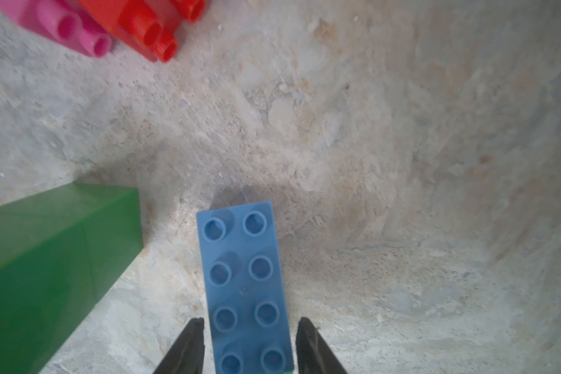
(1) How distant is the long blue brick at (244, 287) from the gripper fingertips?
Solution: 0.9 inches
